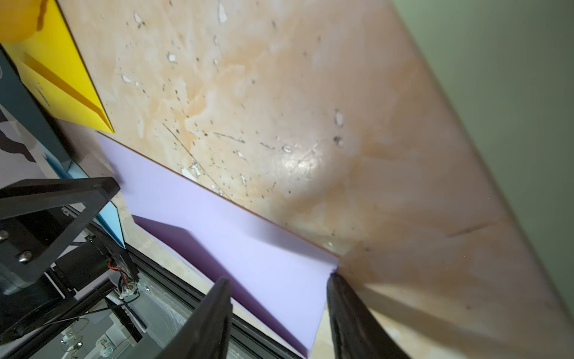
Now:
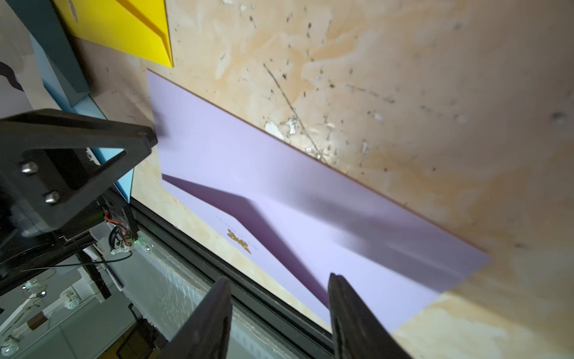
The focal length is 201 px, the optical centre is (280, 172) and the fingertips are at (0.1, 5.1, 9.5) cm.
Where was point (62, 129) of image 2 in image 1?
[27, 197]
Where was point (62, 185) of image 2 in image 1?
[36, 244]
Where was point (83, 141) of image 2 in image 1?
[44, 203]
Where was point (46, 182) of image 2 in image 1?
[17, 245]
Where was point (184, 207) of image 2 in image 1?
[159, 246]
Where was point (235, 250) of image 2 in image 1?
[203, 281]
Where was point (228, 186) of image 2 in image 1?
[172, 220]
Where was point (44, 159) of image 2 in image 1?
[16, 225]
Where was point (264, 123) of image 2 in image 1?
[180, 168]
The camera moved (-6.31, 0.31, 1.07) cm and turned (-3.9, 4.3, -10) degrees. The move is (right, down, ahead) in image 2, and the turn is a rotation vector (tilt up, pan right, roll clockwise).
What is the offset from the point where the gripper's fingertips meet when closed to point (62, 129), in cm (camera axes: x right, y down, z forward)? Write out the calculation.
Match in image 1: (27, 197)
Lens distortion: small
With the camera's turn undone = (27, 197) rotated by (3.9, -4.3, 10) degrees = (-16, 135)
Parallax in x = -16 - 62 = -78 px
Pixels from centre = -16 - 280 = -296 px
Depth = (focal length × move right - pixels from centre × move ahead) / parallax = (201 × (-6.31) - (-296) × 1.07) / (-78) = (-1268.31 - (-316.72)) / (-78) = -951.59 / (-78) = 12.2 cm
Right of the camera ≈ -13.3 cm
Down from the camera ≈ -2.4 cm
Offset = (right, down, depth) - fingertips = (-13.3, -2.4, 12.2) - (0.1, 5.1, 9.5) = (-13.4, -7.5, 2.7) cm
Would closing now pinch that exact spot? no
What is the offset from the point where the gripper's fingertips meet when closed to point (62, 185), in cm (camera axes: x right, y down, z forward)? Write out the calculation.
Match in image 1: (36, 244)
Lens distortion: small
With the camera's turn undone = (36, 244) rotated by (3.9, -4.3, 10) degrees = (-9, 187)
Parallax in x = -9 - 62 = -71 px
Pixels from centre = -9 - 280 = -289 px
Depth = (focal length × move right - pixels from centre × move ahead) / parallax = (201 × (-6.31) - (-289) × 1.07) / (-71) = (-1268.31 - (-309.23)) / (-71) = -959.08 / (-71) = 13.5 cm
Right of the camera = (x - centre x) × depth / focal length = (62 - 280) × 13.5 / 201 = -14.6 cm
Down from the camera = (y - centre y) × depth / focal length = (185 - 172) × 13.5 / 201 = 0.9 cm
Offset = (right, down, depth) - fingertips = (-14.6, 0.9, 13.5) - (0.1, 5.1, 9.5) = (-14.7, -4.2, 4.0) cm
Would closing now pinch that exact spot? no
